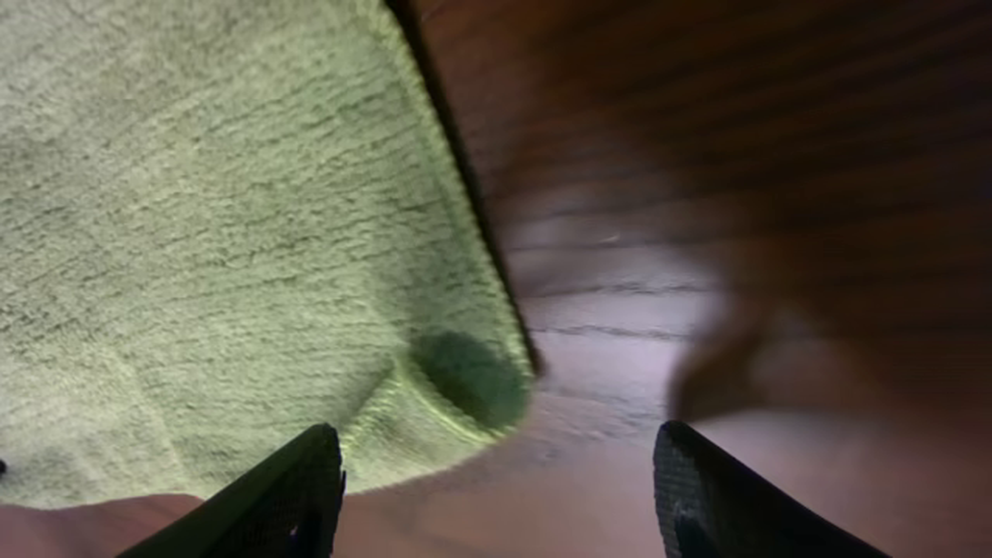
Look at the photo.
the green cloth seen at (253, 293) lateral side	Left
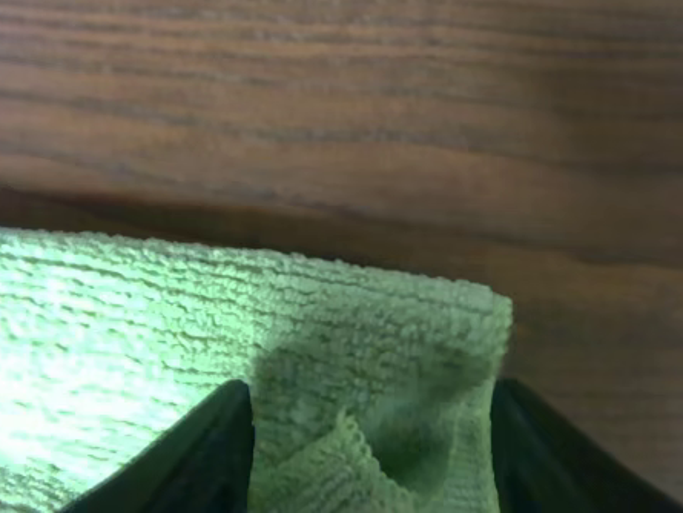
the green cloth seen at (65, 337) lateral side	Left
